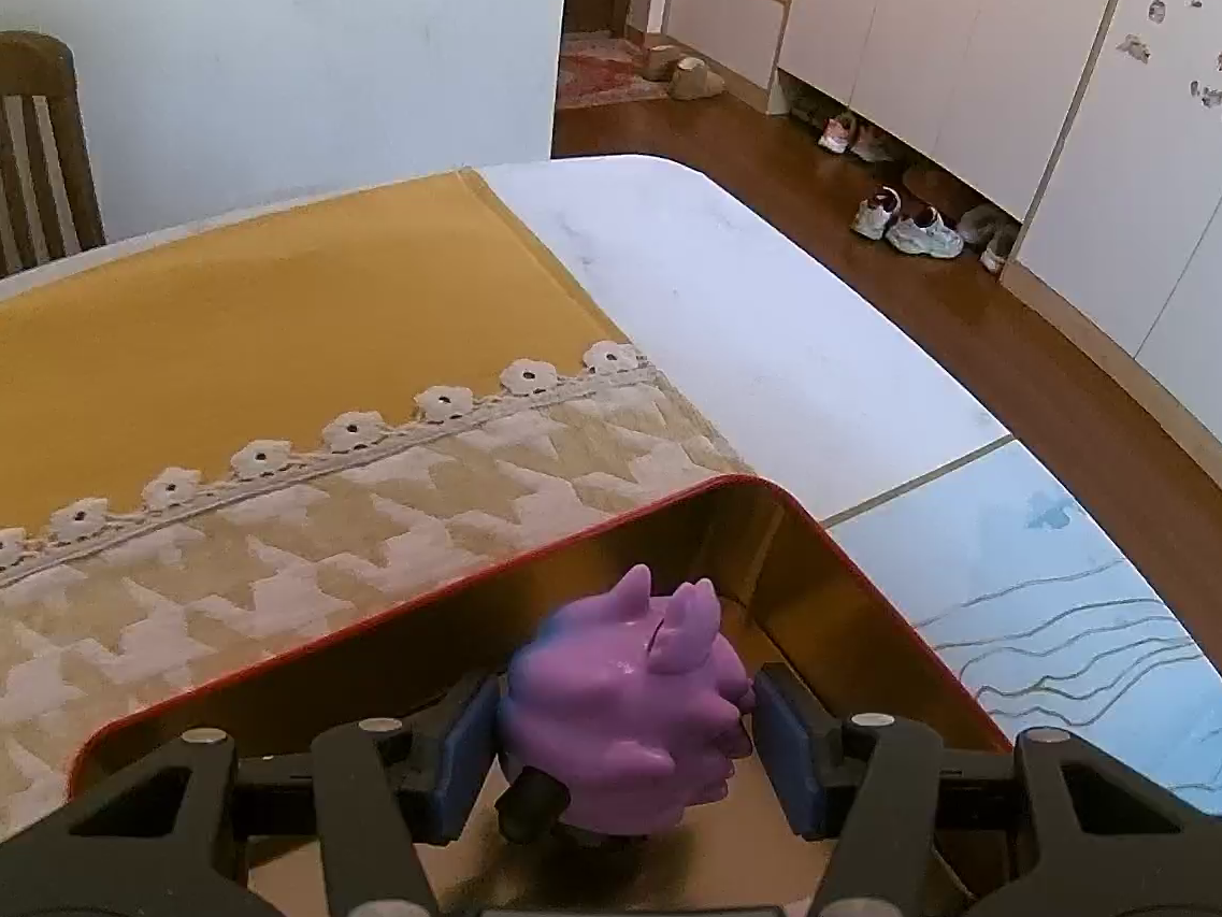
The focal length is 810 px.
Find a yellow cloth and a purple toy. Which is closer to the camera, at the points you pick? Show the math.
Yellow cloth: at (152, 346), depth ≈ 28.7 cm
Purple toy: at (624, 722), depth ≈ 12.6 cm
Compare the depths: 12.6 < 28.7
Answer: purple toy
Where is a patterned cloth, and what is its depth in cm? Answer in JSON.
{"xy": [205, 593], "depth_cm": 22.2}
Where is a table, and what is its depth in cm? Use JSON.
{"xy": [743, 314], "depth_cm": 35.2}
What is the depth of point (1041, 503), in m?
0.300
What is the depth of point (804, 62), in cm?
212.6
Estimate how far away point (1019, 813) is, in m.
0.081
